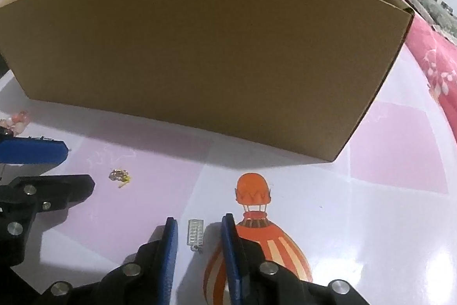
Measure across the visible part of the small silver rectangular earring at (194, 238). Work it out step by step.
Actual size ~ 1.8 cm
Edges: (194, 251), (196, 219)
Size in pixels = sqrt((196 - 194)**2 + (251 - 219)**2) = 32 px
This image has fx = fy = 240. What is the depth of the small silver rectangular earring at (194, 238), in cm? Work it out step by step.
Depth = focal length * actual size / size in pixels = 240 * 1.8 / 32 = 13.5 cm
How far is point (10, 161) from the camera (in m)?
0.121
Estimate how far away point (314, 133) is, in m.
0.131
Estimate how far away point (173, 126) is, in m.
0.169
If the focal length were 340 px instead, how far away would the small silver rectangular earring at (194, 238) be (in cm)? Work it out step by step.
Depth = focal length * actual size / size in pixels = 340 * 1.8 / 32 = 19.1 cm
